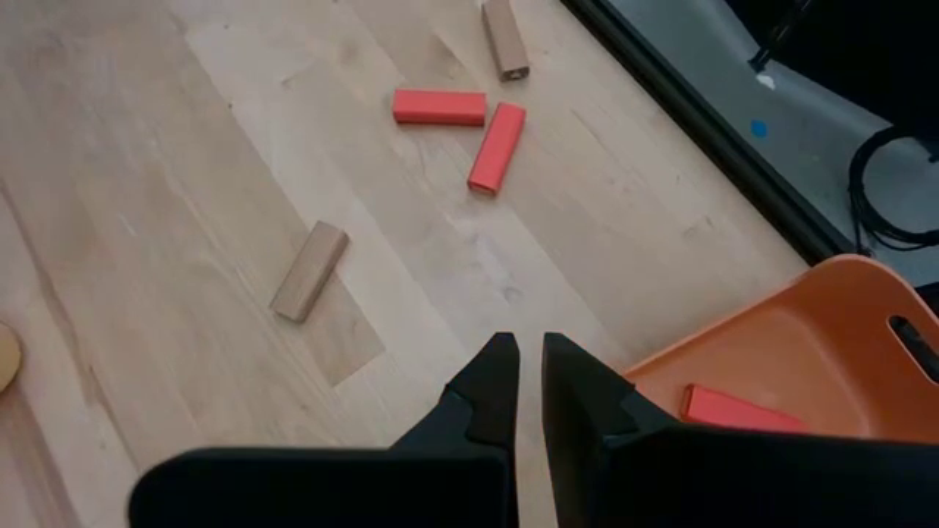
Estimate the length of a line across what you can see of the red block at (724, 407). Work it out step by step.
True size ≈ 7.7 cm
Edges: (683, 402), (794, 416)
Size in the image = √((794 − 683)² + (416 − 402)²) = 112 px
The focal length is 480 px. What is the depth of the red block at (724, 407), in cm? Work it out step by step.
Depth = focal length × true size ÷ size in the image = 480 × 7.7 ÷ 112 = 33.0 cm
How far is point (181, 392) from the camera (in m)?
0.343
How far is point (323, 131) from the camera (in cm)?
40.1
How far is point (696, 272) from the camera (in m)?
0.361
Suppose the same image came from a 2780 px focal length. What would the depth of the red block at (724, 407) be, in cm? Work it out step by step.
Depth = focal length × true size ÷ size in the image = 2780 × 7.7 ÷ 112 = 191.1 cm
